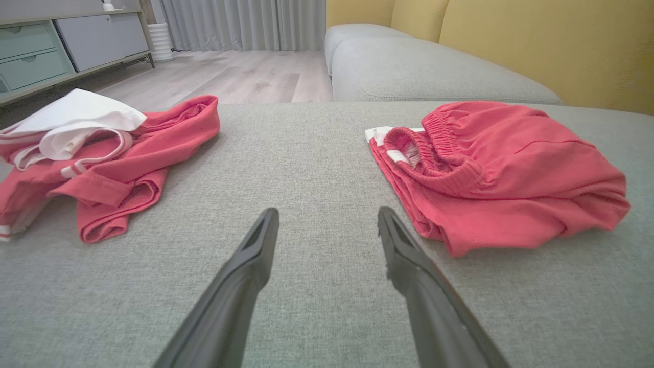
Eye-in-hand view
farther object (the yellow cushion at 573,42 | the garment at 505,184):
yellow cushion
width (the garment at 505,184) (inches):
6
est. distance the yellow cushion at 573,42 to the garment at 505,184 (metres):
0.83
